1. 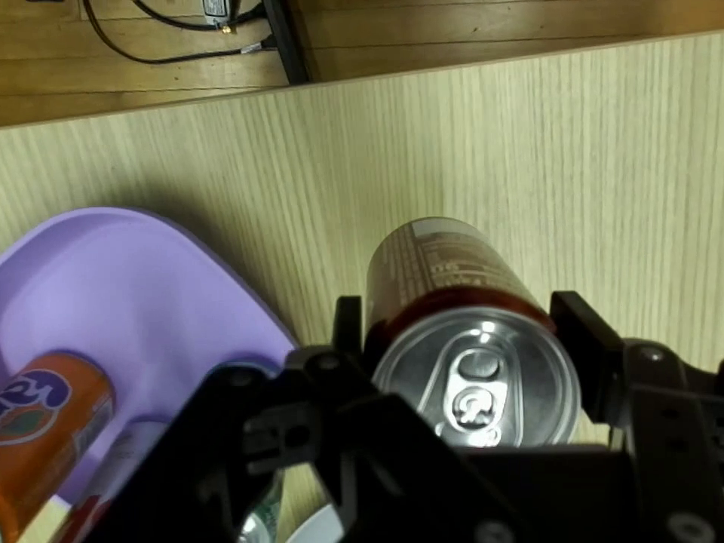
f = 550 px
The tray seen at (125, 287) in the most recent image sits 30.9 cm from the camera.
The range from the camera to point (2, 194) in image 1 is 29.5 cm.
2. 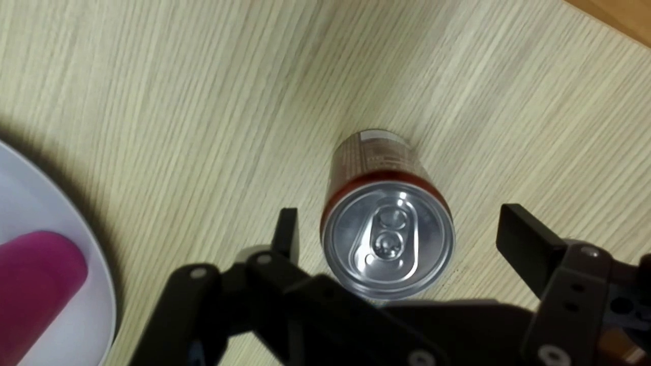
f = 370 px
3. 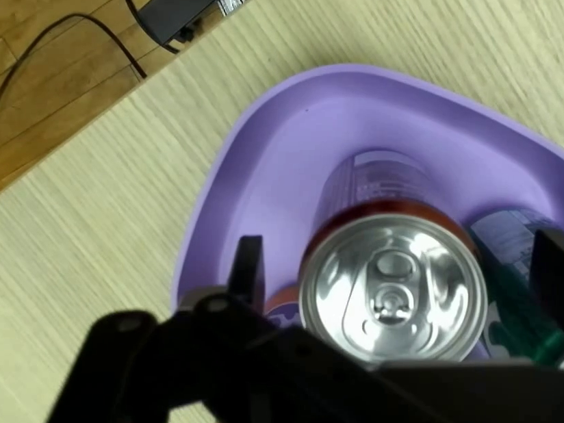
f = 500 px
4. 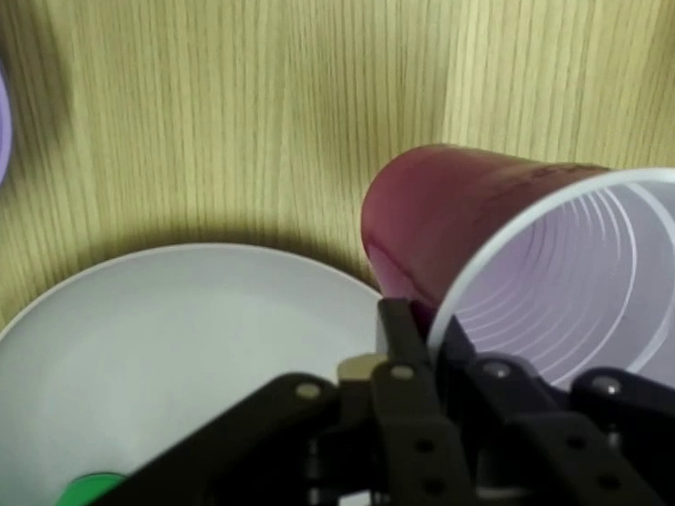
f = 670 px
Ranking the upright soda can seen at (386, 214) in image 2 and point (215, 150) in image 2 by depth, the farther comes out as point (215, 150) in image 2.
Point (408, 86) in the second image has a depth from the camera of 23.1 cm.
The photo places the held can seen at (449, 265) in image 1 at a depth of 16.0 cm.
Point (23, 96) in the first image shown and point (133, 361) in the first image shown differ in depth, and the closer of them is point (133, 361) in the first image shown.
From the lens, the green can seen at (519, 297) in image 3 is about 17.8 cm away.
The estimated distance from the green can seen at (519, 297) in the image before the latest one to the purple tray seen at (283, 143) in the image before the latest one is 12.6 cm.
